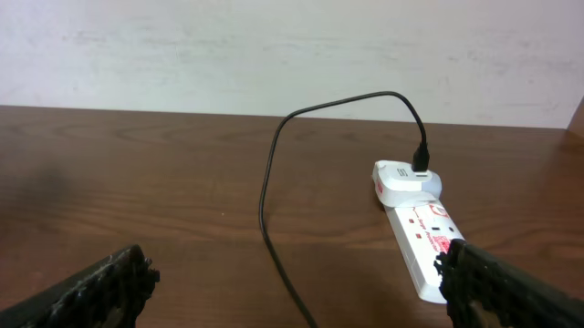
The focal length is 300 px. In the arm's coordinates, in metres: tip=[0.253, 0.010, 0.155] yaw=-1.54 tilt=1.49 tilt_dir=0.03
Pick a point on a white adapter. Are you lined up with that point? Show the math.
White adapter: pixel (408, 189)
Going straight down, the gripper lands: below the picture
Offset right in the picture ≈ 0.131 m
Offset up in the picture ≈ 0.205 m
Picture right, in the arm's axes = (cos(yaw), sin(yaw)) = (cos(-1.54), sin(-1.54)) = (0.031, -1.000)
Picture up, in the arm's axes = (-sin(yaw), cos(yaw)) = (1.000, 0.031)
Move = offset right · picture right + offset up · picture up = 0.131 · (0.031, -1.000) + 0.205 · (1.000, 0.031) = (0.209, -0.125) m
Goal = tip + move = (0.253, 0.010) + (0.209, -0.125) = (0.462, -0.115) m
Length of the move = √(0.209² + (-0.125)²) = 0.244 m
Lined up (within 0.02 m)? 0.244 ≥ 0.02, so no
